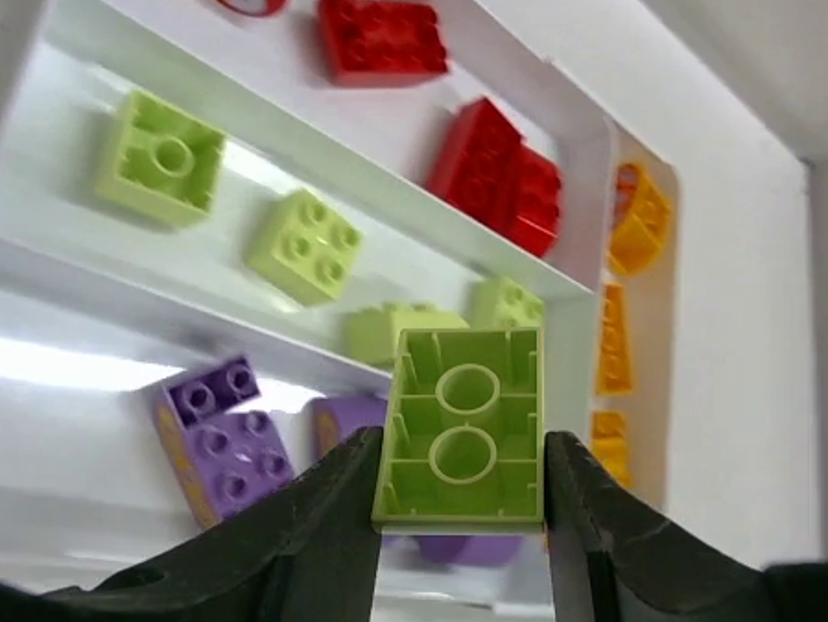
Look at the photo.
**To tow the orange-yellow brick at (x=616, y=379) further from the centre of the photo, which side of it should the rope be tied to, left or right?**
Right

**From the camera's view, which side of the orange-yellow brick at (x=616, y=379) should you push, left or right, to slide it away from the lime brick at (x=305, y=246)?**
Left

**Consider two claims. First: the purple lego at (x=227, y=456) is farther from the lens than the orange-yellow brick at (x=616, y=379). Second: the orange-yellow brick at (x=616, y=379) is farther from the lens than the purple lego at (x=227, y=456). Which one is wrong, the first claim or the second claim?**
The first claim

